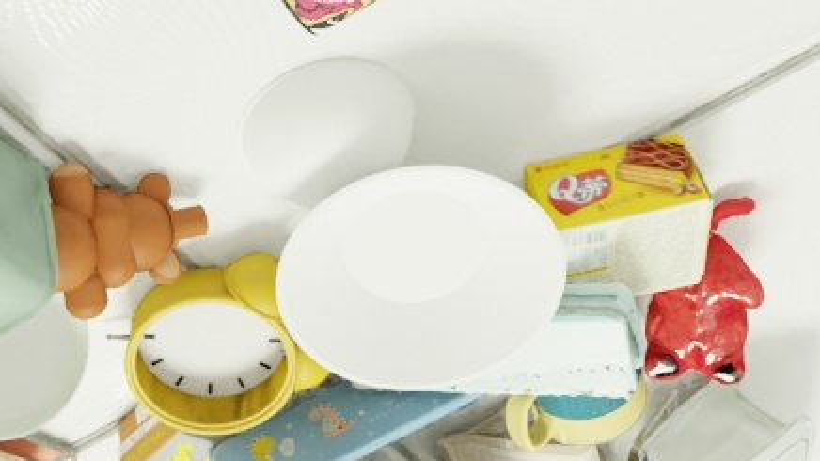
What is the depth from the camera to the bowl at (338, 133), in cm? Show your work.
Opposite edges: (241, 132), (413, 132)
True size across the line of sight ≈ 10.2 cm
Size in the image = 413 − 241 = 172 px
Focal length ≈ 1730 px
Distance from the camera = focal length × true size ÷ size in the image = 1730 × 10.2 ÷ 172 = 102.6 cm
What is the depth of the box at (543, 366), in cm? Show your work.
Opposite edges: (425, 386), (631, 394)
True size across the line of sight ≈ 13.4 cm
Size in the image = √((631 − 425)² + (394 − 386)²) = 206 px
Distance from the camera = focal length × true size ÷ size in the image = 1730 × 13.4 ÷ 206 = 112.5 cm
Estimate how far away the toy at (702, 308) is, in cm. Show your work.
Opposite edges: (732, 197), (723, 384)
True size across the line of sight ≈ 12.9 cm
Size in the image = √((732 − 723)² + (384 − 197)²) = 187 px
Distance from the camera = focal length × true size ÷ size in the image = 1730 × 12.9 ÷ 187 = 119.3 cm
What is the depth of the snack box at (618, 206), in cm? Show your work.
Opposite edges: (526, 190), (709, 190)
True size across the line of sight ≈ 11.7 cm
Size in the image = 709 − 526 = 183 px
Distance from the camera = focal length × true size ÷ size in the image = 1730 × 11.7 ÷ 183 = 110.6 cm
